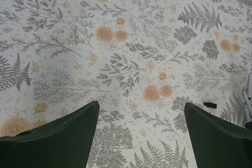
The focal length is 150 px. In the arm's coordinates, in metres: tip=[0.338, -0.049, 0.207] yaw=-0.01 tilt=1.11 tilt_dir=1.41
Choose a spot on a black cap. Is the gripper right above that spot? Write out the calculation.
Black cap: at (210, 104)
Where the gripper would land: (118, 112)
Gap right in the image ≈ 0.236 m
Gap up in the image ≈ 0.021 m
Image right, in the arm's axes = (cos(yaw), sin(yaw)) = (cos(-0.01), sin(-0.01)) = (1.000, -0.010)
Image up, in the arm's axes = (-sin(yaw), cos(yaw)) = (0.010, 1.000)
Move = gap right × image right + gap up × image up = 0.236 × (1.000, -0.010) + 0.021 × (0.010, 1.000) = (0.236, 0.019) m
Target = tip + move = (0.338, -0.049) + (0.236, 0.019) = (0.574, -0.030) m
Distance to move = √(0.236² + 0.019²) = 0.237 m
Lined up (within 0.02 m)? 0.237 ≥ 0.02, so no
